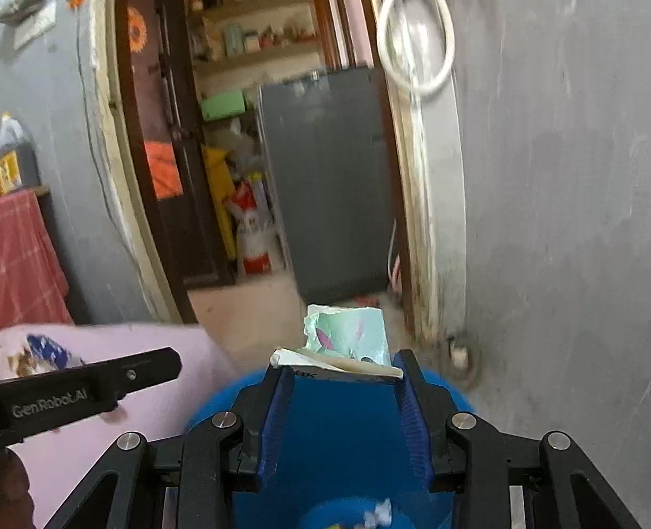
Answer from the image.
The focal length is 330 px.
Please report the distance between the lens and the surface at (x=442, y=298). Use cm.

Approx. 86.2 cm

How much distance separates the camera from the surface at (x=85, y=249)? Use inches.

Approx. 26.9 in

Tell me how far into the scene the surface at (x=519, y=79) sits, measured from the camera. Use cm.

Approx. 42.2 cm

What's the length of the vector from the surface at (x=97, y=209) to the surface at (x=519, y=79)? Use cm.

Approx. 94.5 cm

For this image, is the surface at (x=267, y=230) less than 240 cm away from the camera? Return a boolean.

True

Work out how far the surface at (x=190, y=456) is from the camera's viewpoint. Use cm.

Approx. 6.0 cm

